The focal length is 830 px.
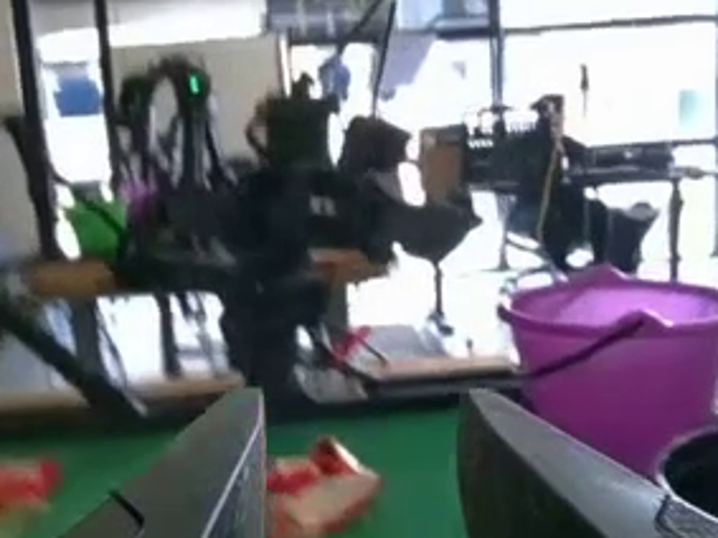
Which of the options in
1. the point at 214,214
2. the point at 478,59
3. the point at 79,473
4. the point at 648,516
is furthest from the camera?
the point at 478,59

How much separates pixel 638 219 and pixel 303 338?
3.68 meters

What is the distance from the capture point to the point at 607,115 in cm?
465.7

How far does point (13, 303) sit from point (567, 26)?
4317mm

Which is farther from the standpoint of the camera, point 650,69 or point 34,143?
point 650,69

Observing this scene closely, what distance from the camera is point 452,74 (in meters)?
4.60

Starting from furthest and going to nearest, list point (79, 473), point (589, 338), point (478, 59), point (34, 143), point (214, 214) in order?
point (478, 59) > point (34, 143) > point (214, 214) > point (79, 473) > point (589, 338)

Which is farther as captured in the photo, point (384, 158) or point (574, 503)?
point (384, 158)

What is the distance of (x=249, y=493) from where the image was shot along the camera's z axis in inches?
3.43

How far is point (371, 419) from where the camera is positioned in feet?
2.48

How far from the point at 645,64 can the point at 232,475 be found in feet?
16.17

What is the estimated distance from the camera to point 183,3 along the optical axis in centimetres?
456.7

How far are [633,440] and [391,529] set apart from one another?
16.6 cm

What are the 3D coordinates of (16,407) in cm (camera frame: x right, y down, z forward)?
(-33.7, 13.6, 78.9)

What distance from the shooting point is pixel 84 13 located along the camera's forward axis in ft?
11.82

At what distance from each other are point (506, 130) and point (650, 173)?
0.78 meters

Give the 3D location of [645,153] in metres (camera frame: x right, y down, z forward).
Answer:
(1.564, -0.630, 4.667)

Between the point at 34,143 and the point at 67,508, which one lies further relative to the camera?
the point at 34,143

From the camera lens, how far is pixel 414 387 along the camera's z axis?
815 mm

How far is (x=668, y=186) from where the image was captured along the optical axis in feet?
14.21

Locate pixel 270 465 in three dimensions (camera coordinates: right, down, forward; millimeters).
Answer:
(-71, 155, 644)

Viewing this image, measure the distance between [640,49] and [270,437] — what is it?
4.40 m

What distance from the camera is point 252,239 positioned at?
29.30 inches
